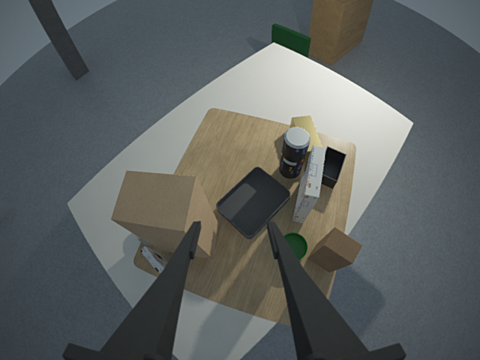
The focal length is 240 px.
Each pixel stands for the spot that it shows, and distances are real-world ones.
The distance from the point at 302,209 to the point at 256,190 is 13.8 cm.
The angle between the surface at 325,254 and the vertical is 0°.
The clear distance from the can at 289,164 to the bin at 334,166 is 3.5 cm.
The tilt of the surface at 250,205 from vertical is 90°.
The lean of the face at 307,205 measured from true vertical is 0°.
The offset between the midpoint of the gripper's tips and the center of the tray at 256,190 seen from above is 16.0 cm.
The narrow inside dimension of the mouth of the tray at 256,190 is 10.3 cm.
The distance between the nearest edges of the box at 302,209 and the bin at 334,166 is 0.9 cm.
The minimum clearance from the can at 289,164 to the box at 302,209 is 1.0 cm.
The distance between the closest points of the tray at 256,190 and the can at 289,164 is 2.7 cm.
